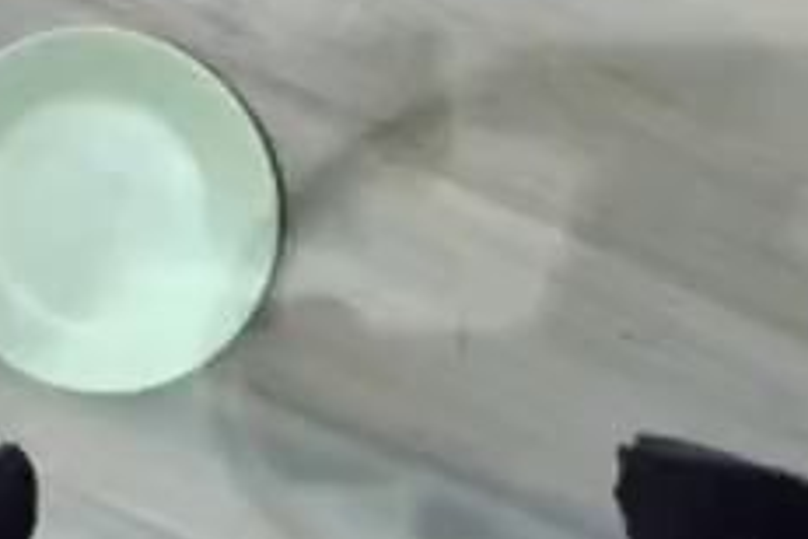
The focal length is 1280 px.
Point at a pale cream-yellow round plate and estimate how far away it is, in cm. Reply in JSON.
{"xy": [99, 204], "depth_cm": 40.5}
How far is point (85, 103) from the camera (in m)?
0.40
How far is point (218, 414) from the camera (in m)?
0.42
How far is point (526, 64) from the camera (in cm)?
38.9
